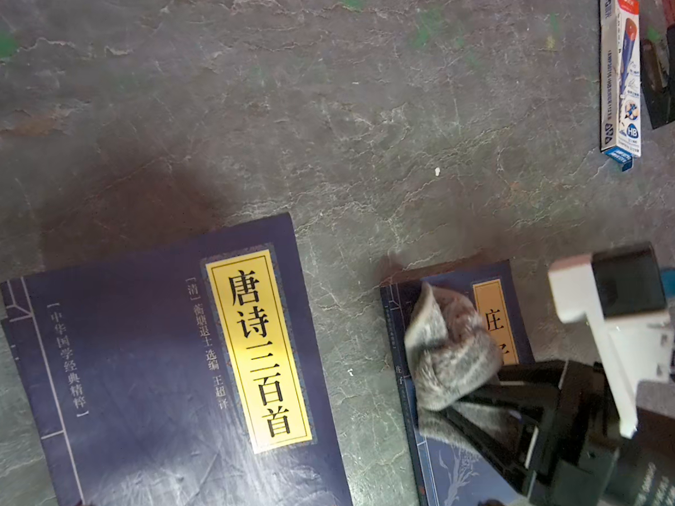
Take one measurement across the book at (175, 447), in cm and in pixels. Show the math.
Actual size ≈ 12.6 cm
Edge pixels: (51, 478), (330, 410)
Size in pixels = √((330 − 51)² + (478 − 410)²) = 287 px
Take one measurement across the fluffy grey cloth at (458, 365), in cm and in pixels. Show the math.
Actual size ≈ 6.1 cm
Edge pixels: (412, 374), (502, 358)
Size in pixels = √((502 − 412)² + (374 − 358)²) = 91 px
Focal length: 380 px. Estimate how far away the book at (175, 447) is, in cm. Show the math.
Depth = focal length × actual size ÷ size in pixels = 380 × 12.6 ÷ 287 = 16.7 cm
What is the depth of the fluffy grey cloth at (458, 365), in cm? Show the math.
Depth = focal length × actual size ÷ size in pixels = 380 × 6.1 ÷ 91 = 25.5 cm
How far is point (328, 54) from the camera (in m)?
0.289
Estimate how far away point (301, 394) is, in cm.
18.3
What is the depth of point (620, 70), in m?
0.423
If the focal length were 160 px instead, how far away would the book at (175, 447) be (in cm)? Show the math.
Depth = focal length × actual size ÷ size in pixels = 160 × 12.6 ÷ 287 = 7.0 cm
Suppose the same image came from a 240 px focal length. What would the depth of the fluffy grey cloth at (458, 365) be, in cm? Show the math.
Depth = focal length × actual size ÷ size in pixels = 240 × 6.1 ÷ 91 = 16.1 cm
